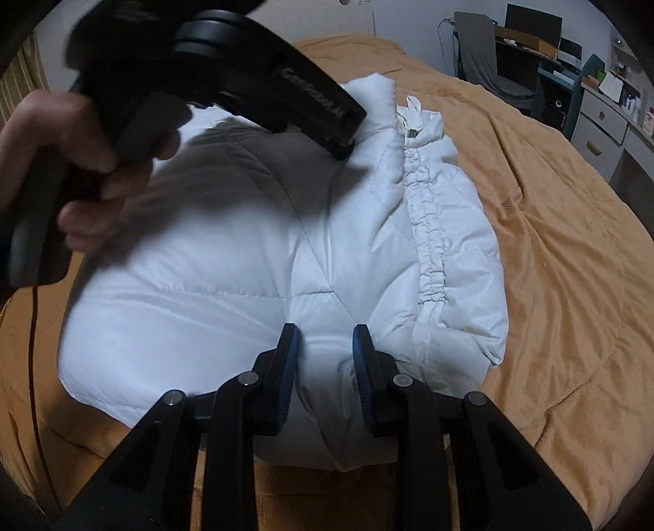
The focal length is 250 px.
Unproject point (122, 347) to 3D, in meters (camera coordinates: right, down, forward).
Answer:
(-0.107, 0.043, 0.096)

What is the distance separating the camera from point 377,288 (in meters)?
0.123

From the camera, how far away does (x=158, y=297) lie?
0.113m

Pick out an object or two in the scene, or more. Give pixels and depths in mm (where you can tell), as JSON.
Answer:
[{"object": "orange cover", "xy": [572, 286]}, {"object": "monitor", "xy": [531, 24]}, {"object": "jacket", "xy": [229, 266], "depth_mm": 128}, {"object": "grey chair", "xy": [478, 49]}]

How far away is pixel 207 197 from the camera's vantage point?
0.145m

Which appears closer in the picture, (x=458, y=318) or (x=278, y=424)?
(x=278, y=424)

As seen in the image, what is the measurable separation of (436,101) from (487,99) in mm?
159

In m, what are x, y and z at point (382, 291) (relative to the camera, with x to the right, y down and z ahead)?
(0.029, 0.012, 0.123)

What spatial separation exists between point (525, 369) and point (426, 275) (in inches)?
4.14

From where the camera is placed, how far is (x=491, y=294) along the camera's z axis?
106mm

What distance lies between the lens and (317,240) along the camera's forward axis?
0.141 m

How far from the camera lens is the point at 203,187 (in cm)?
14.8

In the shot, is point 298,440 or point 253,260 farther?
point 253,260

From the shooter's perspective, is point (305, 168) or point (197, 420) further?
point (305, 168)

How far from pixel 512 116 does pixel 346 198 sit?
0.460m

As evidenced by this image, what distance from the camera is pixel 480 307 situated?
0.104m

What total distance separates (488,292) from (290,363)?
101 millimetres

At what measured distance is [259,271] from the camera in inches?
5.15
